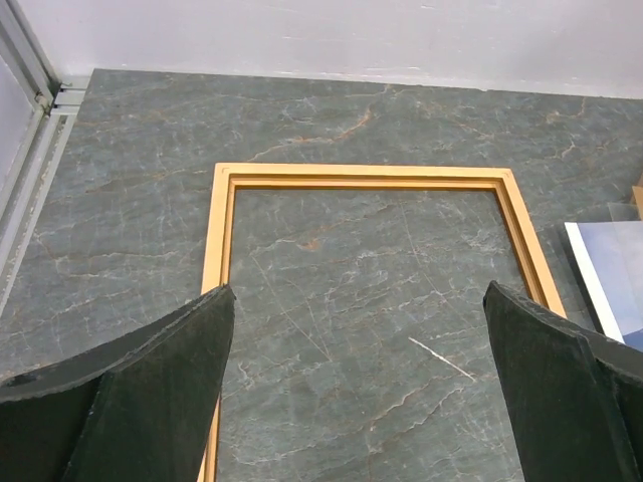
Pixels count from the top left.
I want to know how far the point at 362,114 is from the camera.
Options: 55.5 cm | 88.3 cm
55.5 cm
Which of the two, the point at 445,48 or the point at 268,362, is further from the camera?
Options: the point at 445,48 | the point at 268,362
the point at 445,48
From the camera, how far is the point at 605,225?
Options: 45.0 cm | 87.8 cm
45.0 cm
What's the depth of the point at 232,376 in this frame?
Options: 73.4 cm | 36.7 cm | 51.9 cm
36.7 cm
